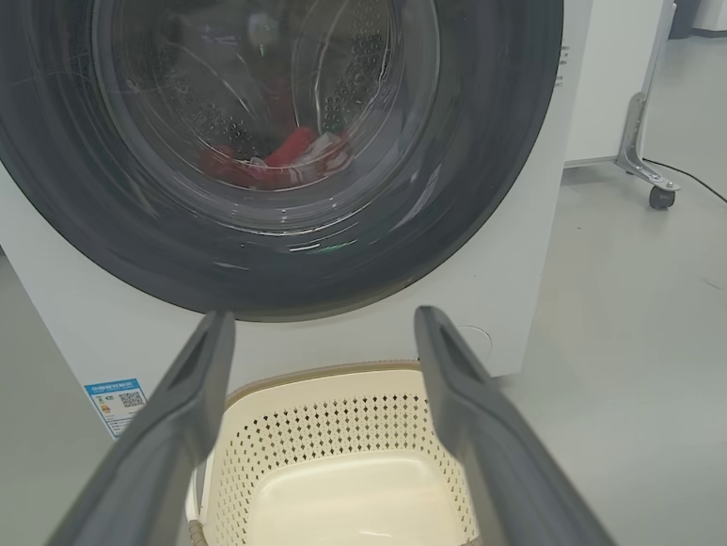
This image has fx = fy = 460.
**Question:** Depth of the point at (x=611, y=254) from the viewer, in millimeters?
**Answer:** roughly 936 mm

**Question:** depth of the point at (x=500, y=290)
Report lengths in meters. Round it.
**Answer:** roughly 0.55 m

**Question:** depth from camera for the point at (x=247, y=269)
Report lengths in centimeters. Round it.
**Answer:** roughly 43 cm

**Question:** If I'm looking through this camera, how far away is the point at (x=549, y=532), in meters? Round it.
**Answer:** roughly 0.06 m

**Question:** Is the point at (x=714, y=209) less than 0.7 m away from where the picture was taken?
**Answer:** no

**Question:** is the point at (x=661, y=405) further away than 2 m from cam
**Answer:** no

